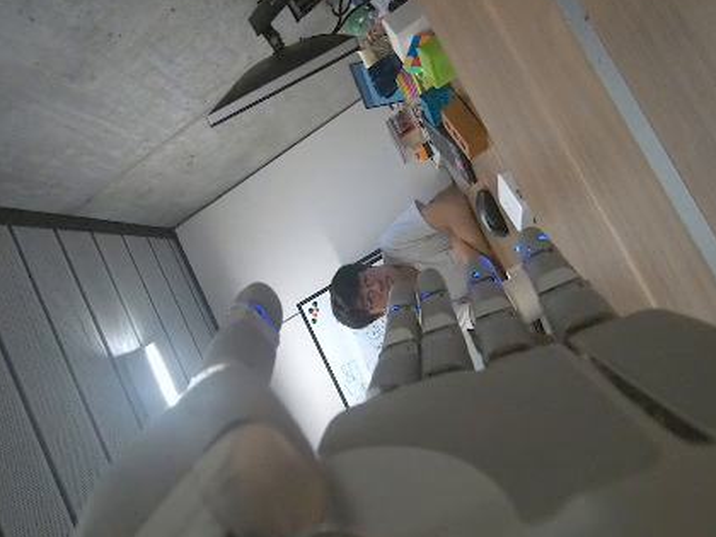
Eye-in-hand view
depth of point (345, 227)
7.8 ft.
camera to point (461, 109) distance pls
2.4 ft.
Find out if point (261, 225) is farther than 10 ft from the camera
No.
